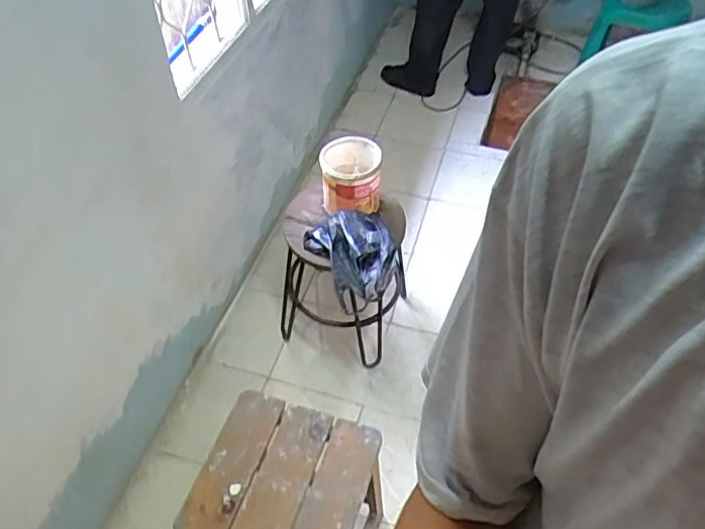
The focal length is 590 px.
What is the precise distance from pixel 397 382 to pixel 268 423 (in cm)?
72.4

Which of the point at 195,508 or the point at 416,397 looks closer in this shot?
the point at 195,508

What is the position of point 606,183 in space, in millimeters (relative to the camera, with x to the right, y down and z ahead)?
(104, -33, 244)

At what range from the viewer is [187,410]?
1719 millimetres

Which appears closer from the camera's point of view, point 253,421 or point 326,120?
point 253,421

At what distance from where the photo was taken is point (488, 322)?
33.1cm

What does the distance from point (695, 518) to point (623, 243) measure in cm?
11.5

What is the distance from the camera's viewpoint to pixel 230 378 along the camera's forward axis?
70.41 inches

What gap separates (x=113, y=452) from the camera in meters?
1.490

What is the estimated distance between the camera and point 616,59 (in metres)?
0.246

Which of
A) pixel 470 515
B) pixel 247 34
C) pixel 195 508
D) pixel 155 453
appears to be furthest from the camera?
pixel 247 34

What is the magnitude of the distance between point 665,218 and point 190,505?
1027mm

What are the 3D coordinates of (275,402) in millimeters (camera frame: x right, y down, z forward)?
(-152, 271, 1167)

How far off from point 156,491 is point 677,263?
1595mm

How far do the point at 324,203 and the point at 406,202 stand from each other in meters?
0.717

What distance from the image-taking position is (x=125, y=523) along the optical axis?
1518mm

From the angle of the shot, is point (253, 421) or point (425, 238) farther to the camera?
point (425, 238)

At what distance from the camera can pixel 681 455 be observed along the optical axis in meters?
0.234

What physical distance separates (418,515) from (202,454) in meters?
1.353

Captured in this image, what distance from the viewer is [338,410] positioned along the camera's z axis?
5.758ft

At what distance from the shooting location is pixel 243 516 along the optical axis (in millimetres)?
996

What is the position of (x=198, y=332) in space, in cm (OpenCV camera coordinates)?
(-46.2, 20.5, 178.3)

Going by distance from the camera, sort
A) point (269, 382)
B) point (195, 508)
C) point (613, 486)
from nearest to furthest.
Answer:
point (613, 486)
point (195, 508)
point (269, 382)
